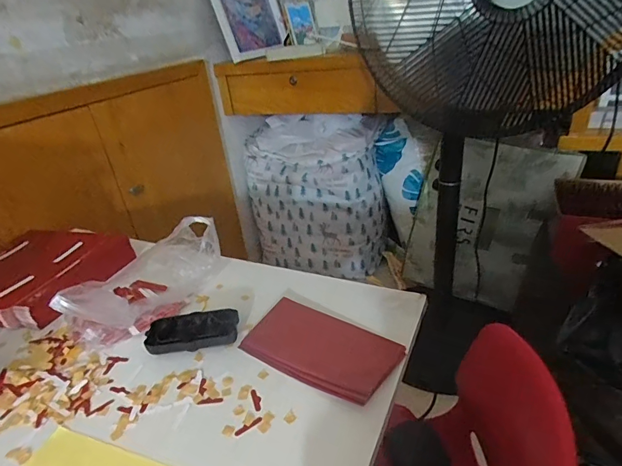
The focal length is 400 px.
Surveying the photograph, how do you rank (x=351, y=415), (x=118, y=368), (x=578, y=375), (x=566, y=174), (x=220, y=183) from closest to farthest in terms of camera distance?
(x=351, y=415)
(x=118, y=368)
(x=578, y=375)
(x=566, y=174)
(x=220, y=183)

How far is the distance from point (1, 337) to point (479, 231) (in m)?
1.09

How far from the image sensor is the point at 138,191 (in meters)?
1.04

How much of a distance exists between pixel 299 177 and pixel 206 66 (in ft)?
1.47

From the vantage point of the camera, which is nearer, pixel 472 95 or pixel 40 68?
pixel 472 95

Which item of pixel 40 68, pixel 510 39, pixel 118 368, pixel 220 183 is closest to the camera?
pixel 118 368

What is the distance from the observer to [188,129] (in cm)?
126.8

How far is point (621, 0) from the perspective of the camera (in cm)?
75.7

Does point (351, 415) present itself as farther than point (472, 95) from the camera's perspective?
No

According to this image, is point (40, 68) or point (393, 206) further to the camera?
point (393, 206)

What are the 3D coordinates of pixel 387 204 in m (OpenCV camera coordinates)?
(0.286, -0.108, 1.493)

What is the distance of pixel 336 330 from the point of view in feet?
1.63

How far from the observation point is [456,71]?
67.2cm

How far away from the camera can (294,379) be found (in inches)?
17.35

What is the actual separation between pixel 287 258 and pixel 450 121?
0.89 meters

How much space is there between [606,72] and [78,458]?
936 millimetres

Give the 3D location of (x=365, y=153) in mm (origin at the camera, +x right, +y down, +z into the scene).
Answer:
(185, -267, 1338)

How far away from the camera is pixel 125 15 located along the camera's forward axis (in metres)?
1.00

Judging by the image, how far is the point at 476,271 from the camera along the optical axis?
1.20m

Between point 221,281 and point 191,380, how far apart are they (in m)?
0.19

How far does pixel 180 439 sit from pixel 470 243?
3.226 ft

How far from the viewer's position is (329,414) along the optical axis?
39.1cm

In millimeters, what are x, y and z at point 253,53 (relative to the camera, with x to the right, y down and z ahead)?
(-178, -559, 1235)
